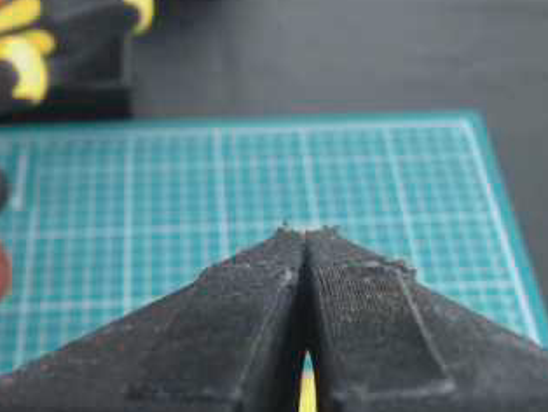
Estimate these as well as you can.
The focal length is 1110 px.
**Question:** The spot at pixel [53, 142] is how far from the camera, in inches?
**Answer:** Estimated at 24.5 inches.

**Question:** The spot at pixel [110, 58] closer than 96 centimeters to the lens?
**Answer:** yes

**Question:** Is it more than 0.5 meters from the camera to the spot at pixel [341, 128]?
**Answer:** yes

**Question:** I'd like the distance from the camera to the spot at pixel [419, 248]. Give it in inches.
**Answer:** It's about 22.5 inches away.

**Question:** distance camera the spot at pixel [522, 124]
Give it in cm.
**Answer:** Close to 64.8 centimeters.

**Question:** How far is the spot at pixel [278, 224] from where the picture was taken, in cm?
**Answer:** I'd estimate 58.2 centimeters.

